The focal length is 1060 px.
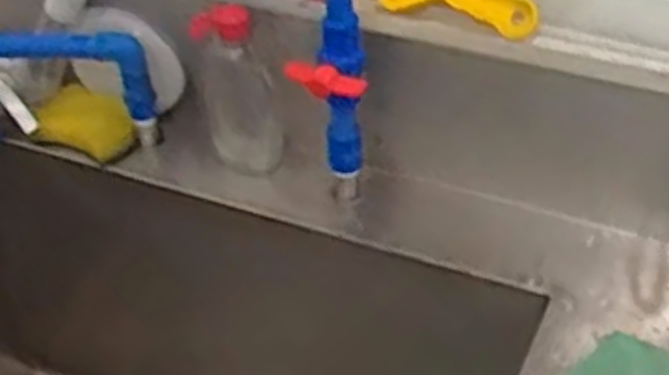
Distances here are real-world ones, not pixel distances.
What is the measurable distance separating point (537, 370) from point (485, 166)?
0.198m

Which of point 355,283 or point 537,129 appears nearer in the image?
point 537,129

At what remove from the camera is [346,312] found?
52.48 inches

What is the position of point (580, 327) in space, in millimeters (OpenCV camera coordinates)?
(192, 109, 823)

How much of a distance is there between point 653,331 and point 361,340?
0.592m

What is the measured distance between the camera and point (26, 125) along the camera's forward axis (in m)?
1.010

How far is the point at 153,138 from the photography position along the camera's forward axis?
0.981m

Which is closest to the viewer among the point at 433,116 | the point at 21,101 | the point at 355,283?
the point at 433,116

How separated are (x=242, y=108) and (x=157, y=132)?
8.5cm

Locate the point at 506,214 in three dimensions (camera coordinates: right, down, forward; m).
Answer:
(0.149, 0.024, 0.924)

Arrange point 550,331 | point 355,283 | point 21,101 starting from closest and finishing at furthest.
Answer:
point 550,331, point 21,101, point 355,283

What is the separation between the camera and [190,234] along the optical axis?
118.5 cm

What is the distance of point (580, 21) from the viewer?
34.19 inches

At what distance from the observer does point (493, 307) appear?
1.353 metres

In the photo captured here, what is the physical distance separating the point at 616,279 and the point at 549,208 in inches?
3.57

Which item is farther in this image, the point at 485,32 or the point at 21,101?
the point at 21,101

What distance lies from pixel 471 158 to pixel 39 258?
52.4 cm

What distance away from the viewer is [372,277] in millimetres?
1299

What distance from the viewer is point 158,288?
4.101 feet

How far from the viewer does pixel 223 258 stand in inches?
48.51

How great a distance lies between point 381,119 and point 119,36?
0.240 meters

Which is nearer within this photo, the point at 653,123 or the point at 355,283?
the point at 653,123

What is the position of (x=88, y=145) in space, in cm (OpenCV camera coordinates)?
(-23.0, -3.9, 99.6)
